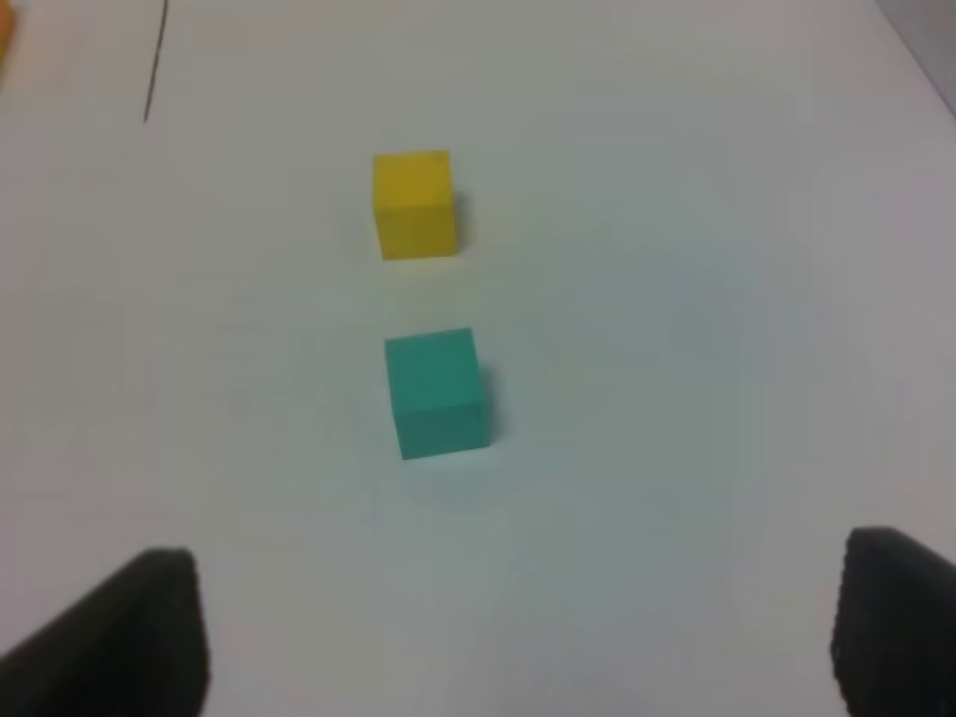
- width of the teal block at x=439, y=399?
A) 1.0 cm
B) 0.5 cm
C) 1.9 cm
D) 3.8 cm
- D
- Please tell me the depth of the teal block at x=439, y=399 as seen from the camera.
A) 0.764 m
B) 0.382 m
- B
